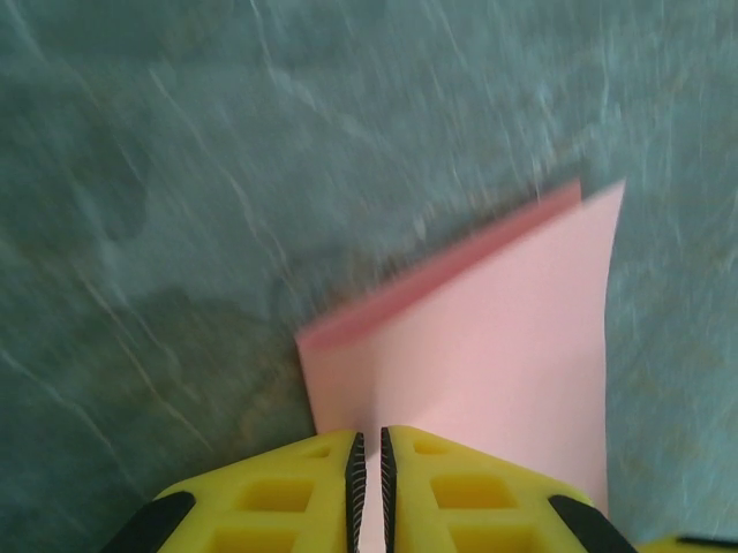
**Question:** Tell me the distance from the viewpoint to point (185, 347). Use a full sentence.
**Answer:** From where the picture was taken, point (185, 347) is about 70 millimeters away.

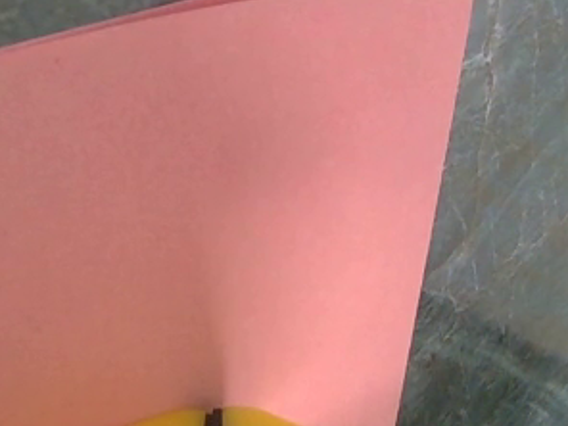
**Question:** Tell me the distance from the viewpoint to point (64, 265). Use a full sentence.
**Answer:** From where the picture was taken, point (64, 265) is about 66 millimeters away.

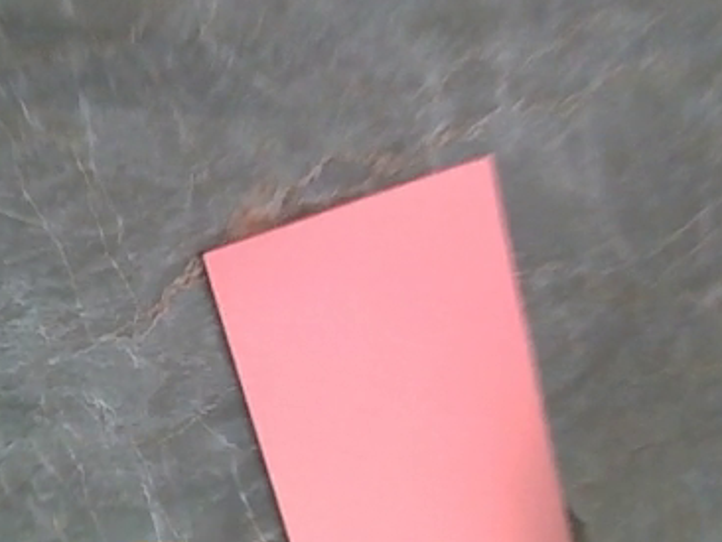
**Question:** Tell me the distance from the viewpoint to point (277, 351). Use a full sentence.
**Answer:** From where the picture was taken, point (277, 351) is about 182 millimeters away.

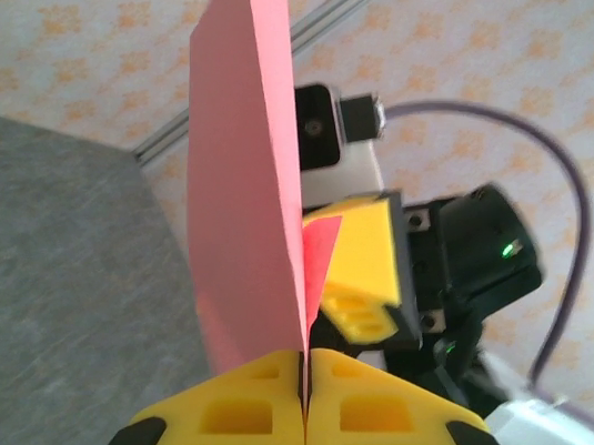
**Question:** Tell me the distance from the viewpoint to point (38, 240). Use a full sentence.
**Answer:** From where the picture was taken, point (38, 240) is about 533 millimeters away.

